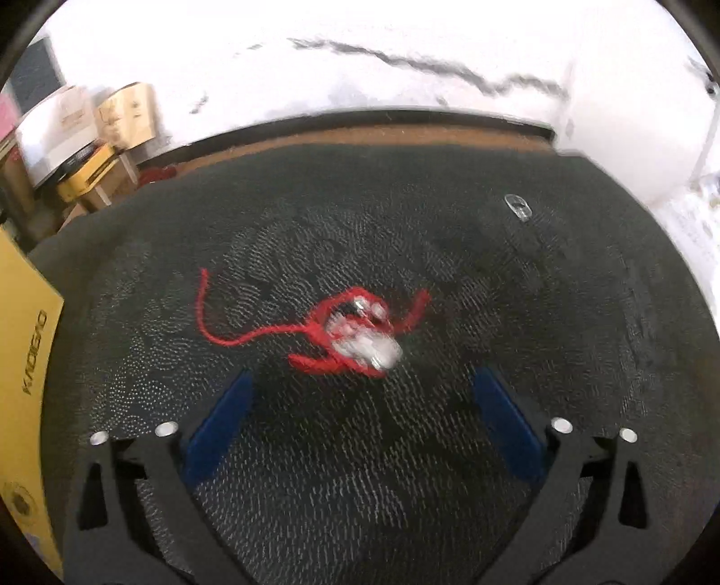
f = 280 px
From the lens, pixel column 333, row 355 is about 11.9cm away.
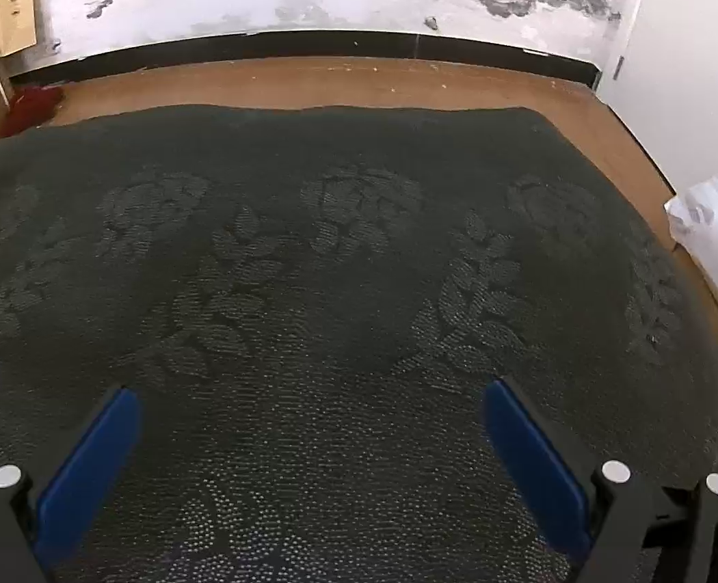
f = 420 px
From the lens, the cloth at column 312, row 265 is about 26.8cm away.
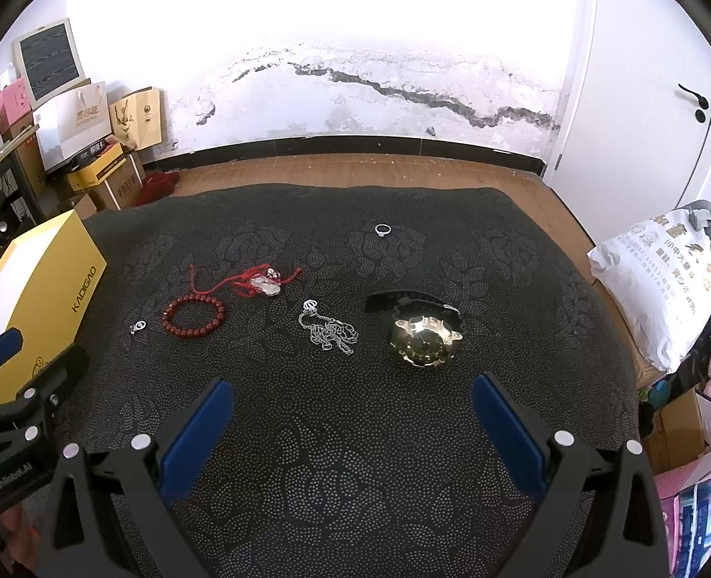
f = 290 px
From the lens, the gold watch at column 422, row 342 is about 21.7cm away.
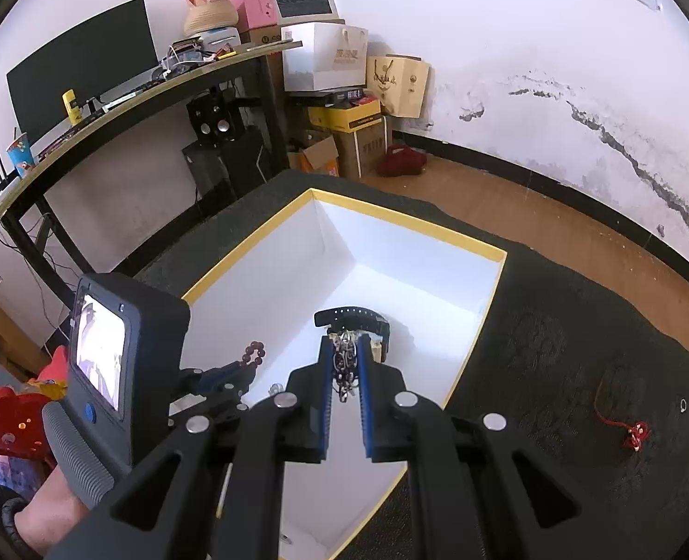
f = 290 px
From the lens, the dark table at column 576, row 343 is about 26.6cm away.
